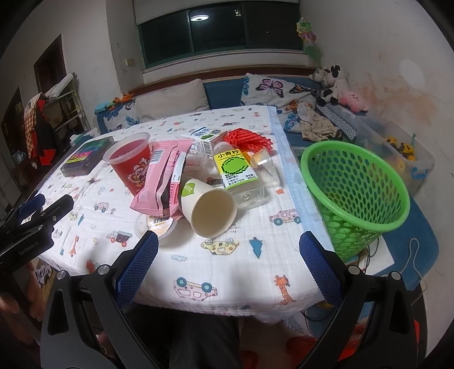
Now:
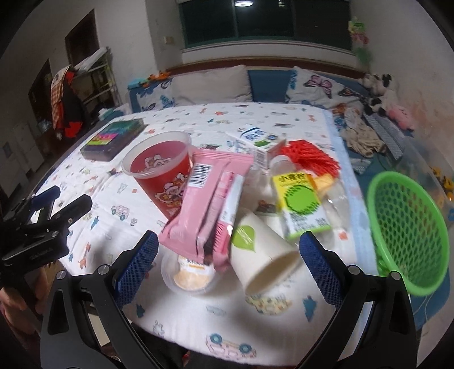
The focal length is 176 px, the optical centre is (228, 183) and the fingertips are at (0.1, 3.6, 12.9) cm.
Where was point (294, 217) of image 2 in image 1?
[228, 177]
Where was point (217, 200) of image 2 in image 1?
[168, 169]
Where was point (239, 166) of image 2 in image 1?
[183, 147]
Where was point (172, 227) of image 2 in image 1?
[140, 192]
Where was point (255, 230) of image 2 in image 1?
[195, 184]
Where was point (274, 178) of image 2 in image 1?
[214, 156]
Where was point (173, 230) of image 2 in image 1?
[140, 194]
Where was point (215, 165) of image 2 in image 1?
[167, 148]
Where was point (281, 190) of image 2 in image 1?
[220, 162]
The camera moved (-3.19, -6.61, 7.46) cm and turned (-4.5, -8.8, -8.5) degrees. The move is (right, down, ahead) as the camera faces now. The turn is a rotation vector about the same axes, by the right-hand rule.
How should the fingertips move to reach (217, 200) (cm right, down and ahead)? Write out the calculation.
In image 1: (168, 169)
Lens distortion: small
Without the rotation = (168, 169) rotated by (4.5, 8.8, 8.5) degrees = (200, 149)
Disparity in y = 149 - 200 = -51 px
Pixels from centre = 149 - 183 = -34 px
Depth = (focal length * move down - pixels from centre * move ahead) / disparity = (176 * (-6.61) - (-34) * 7.46) / (-51) = (-1163.36 - (-253.64)) / (-51) = -909.72 / (-51) = 17.8 cm
Right of the camera = (x - centre x) * depth / focal length = (217 - 228) * 17.8 / 176 = -1.1 cm
Down from the camera = (y - centre y) * depth / focal length = (200 - 183) * 17.8 / 176 = 1.7 cm
Offset = (right, down, depth) - fingertips = (-1.1, 1.7, 17.8) - (0.1, 3.6, 12.9) = (-1.2, -1.9, 4.9) cm
Between the fingers? no
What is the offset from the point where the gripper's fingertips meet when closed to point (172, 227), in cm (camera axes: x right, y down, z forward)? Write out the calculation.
In image 1: (140, 192)
Lens distortion: small
Without the rotation = (140, 192) rotated by (4.5, 8.8, 8.5) degrees = (172, 168)
Disparity in y = 168 - 227 = -59 px
Pixels from centre = 168 - 183 = -15 px
Depth = (focal length * move down - pixels from centre * move ahead) / disparity = (176 * (-6.61) - (-15) * 7.46) / (-59) = (-1163.36 - (-111.9)) / (-59) = -1051.46 / (-59) = 17.8 cm
Right of the camera ~ -6.0 cm
Down from the camera ~ 4.7 cm
Offset = (right, down, depth) - fingertips = (-6.0, 4.7, 17.8) - (0.1, 3.6, 12.9) = (-6.1, 1.1, 4.9) cm
Between the fingers? no
